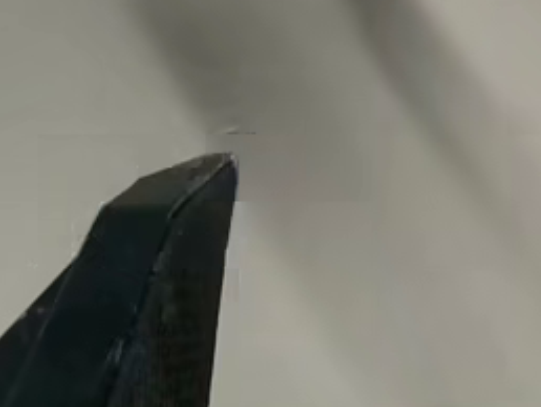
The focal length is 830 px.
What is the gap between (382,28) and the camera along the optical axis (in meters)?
0.348

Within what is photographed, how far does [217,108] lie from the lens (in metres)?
0.310

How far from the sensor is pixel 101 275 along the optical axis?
0.237 feet

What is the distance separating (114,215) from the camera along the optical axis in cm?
7.9

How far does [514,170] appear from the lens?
0.322 meters

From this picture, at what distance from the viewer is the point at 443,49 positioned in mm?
350

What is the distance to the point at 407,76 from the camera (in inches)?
13.30

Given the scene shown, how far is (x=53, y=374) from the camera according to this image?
0.065 metres

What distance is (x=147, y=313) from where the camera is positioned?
0.070m
